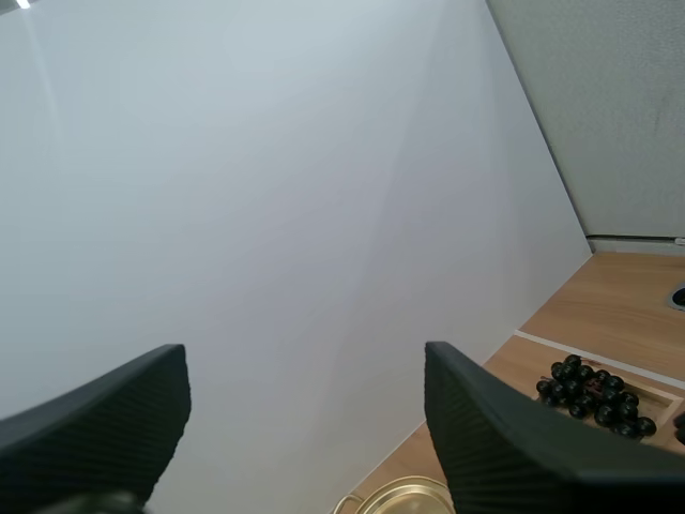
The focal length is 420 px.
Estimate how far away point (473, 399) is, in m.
0.080
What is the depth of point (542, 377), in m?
0.668
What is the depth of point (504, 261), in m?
0.770
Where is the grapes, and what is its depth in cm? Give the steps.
Location: (594, 397)
Opposite edges: (592, 417), (612, 373)
Span in pixels = sqrt((612 - 592)^2 + (417 - 373)^2) = 48 px
Physical span: about 6.5 cm
Distance = focal length * physical span / span in pixels = 420 * 6.5 / 48 = 56.9 cm
